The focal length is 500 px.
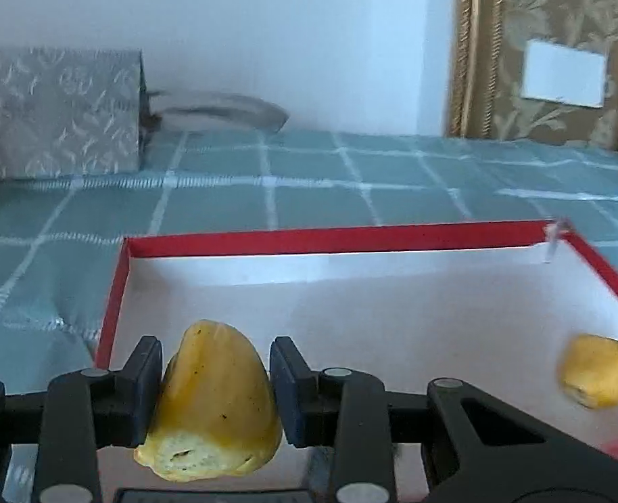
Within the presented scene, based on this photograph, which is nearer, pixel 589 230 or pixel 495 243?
pixel 495 243

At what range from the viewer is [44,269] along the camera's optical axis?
31.1cm

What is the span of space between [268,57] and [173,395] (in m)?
0.680

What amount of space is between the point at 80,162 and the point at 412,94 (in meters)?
0.544

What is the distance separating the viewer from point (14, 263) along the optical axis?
12.27 inches

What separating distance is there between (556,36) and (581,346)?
2.020 feet

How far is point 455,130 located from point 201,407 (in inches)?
26.84

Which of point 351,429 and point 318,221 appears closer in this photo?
point 351,429

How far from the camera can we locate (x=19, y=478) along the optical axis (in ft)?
0.551

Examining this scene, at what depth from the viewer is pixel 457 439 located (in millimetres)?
78

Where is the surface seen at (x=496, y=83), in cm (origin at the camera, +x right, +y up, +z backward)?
(29.1, 24.5, -70.0)

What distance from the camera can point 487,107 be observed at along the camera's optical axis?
2.323 feet

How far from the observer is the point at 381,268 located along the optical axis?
334 millimetres

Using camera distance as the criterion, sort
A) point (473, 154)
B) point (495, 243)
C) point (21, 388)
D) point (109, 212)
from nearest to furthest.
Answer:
point (21, 388)
point (495, 243)
point (109, 212)
point (473, 154)

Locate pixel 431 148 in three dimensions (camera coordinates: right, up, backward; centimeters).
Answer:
(15.3, 12.3, -60.4)

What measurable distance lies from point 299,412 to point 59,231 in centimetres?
32.1

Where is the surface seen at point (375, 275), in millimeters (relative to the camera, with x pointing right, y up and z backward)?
(44, -16, -334)

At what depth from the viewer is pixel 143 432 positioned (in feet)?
0.332

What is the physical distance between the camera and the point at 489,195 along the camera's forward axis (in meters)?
0.490

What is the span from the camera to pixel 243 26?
68.8 centimetres

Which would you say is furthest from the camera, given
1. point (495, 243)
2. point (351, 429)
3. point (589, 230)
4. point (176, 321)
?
point (589, 230)

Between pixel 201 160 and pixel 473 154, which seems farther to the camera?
pixel 473 154

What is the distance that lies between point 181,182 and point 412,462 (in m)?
0.333
